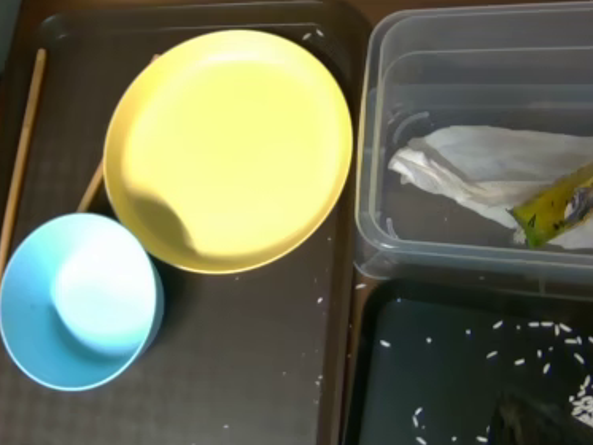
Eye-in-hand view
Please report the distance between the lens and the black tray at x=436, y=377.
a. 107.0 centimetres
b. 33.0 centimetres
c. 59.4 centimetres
b
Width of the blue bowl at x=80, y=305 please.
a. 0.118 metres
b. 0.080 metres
a
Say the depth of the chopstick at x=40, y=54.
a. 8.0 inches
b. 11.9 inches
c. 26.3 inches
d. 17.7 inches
d
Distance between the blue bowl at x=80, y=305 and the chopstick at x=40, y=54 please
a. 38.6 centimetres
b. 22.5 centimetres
b
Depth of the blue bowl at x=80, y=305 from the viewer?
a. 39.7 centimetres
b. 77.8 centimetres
a
